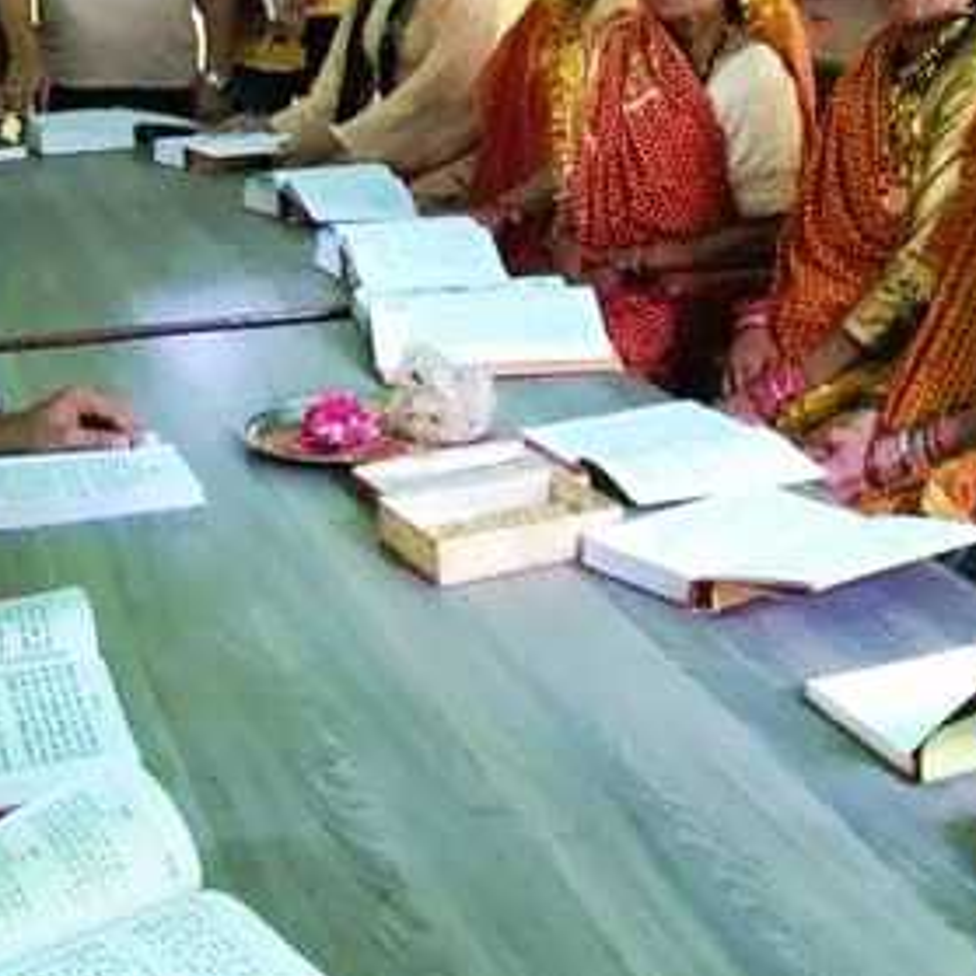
Query: Estimate the physical length of the small plate on table located at column 292, row 435 from the picture. In metres, please.
Result: 0.15
Query: i need the depth for the small plate on table located at column 292, row 435
In metres, please.
Result: 2.72
